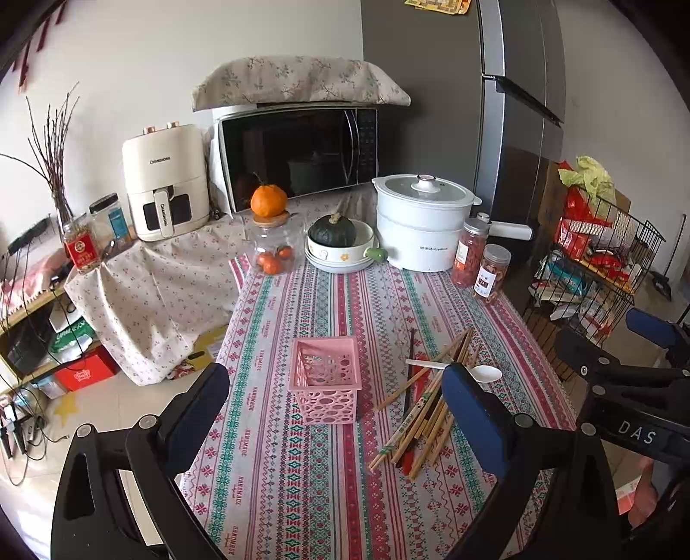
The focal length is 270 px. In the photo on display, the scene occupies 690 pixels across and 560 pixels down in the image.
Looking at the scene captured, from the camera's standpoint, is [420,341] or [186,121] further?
[186,121]

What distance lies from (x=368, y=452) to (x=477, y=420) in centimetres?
26.8

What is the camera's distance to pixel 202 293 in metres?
0.719

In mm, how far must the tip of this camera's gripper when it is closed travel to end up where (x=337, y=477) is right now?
235

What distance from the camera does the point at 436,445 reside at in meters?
0.288

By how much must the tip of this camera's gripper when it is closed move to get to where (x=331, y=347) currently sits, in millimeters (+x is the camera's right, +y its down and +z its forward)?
(-7, 37, 199)

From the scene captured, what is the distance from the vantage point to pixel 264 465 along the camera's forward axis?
0.275m

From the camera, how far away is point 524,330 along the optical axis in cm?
43.3

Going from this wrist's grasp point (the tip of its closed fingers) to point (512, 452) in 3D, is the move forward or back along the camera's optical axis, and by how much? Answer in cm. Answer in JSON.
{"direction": "back", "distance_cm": 7.5}

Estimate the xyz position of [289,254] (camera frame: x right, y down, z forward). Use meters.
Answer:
(-0.119, -0.091, 0.651)

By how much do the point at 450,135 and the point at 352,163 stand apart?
1.089ft

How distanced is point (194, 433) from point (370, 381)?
0.336 m

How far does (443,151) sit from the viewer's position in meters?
0.725

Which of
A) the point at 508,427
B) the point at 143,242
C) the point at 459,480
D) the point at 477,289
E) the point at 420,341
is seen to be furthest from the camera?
the point at 143,242

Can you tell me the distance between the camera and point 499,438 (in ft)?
0.201

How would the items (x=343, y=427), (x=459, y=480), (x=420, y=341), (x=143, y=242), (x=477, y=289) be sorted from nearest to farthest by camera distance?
(x=459, y=480), (x=343, y=427), (x=420, y=341), (x=477, y=289), (x=143, y=242)

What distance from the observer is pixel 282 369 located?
40.2 centimetres

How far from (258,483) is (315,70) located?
0.823m

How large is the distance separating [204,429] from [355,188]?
0.842 meters

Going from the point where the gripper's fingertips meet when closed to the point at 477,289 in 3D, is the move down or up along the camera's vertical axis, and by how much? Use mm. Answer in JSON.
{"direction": "up", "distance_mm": 37}

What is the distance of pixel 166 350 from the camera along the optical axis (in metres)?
0.616

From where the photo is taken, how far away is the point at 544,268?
0.614 meters

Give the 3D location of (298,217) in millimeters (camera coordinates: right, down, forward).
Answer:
(-96, -183, 639)

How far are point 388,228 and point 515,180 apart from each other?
21.22 inches

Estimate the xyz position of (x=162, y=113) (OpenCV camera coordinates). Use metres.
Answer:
(-0.578, -0.588, 0.582)

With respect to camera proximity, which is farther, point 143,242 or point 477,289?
point 143,242
